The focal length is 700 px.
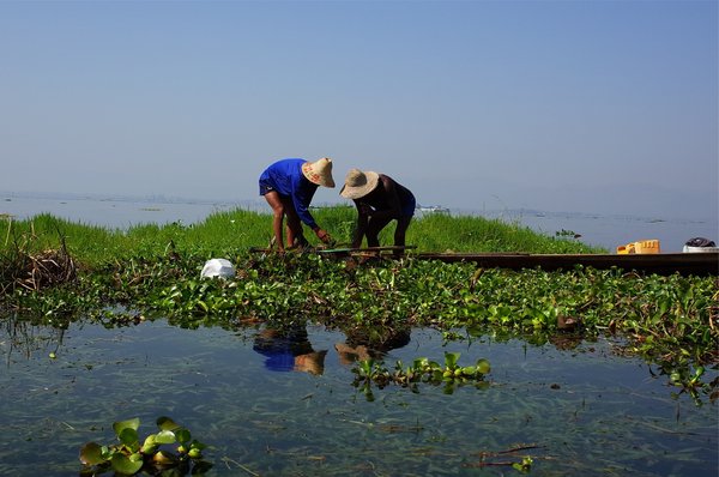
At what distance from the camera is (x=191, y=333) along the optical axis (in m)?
6.38

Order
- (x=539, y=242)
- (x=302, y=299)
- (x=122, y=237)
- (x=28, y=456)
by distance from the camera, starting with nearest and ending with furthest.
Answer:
(x=28, y=456)
(x=302, y=299)
(x=122, y=237)
(x=539, y=242)

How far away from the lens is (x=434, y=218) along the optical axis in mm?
14305

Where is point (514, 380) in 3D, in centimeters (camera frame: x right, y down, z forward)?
(108, 99, 490)

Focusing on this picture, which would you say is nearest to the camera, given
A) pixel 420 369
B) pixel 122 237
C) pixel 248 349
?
pixel 420 369

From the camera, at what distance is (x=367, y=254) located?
891 centimetres

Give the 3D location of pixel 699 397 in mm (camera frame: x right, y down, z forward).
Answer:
(2176, 1017, 4512)

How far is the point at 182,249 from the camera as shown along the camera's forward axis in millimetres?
10453

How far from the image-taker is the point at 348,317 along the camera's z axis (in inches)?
274

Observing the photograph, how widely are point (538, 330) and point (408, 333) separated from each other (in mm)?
1209

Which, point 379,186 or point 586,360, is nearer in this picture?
point 586,360

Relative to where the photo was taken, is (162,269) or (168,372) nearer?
(168,372)

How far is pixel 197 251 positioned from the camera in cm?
1007

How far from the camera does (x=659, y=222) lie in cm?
6169

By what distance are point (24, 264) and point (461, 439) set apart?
6.02 m

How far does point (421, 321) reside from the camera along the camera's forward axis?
6.86 metres

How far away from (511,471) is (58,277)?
20.3 feet

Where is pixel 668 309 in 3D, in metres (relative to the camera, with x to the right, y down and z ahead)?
(2.68, 0.62, 6.12)

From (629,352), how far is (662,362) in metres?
0.37

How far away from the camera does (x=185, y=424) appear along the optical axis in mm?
3904

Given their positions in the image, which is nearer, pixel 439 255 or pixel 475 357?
pixel 475 357

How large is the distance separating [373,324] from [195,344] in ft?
5.67

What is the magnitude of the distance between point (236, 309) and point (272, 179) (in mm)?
3013
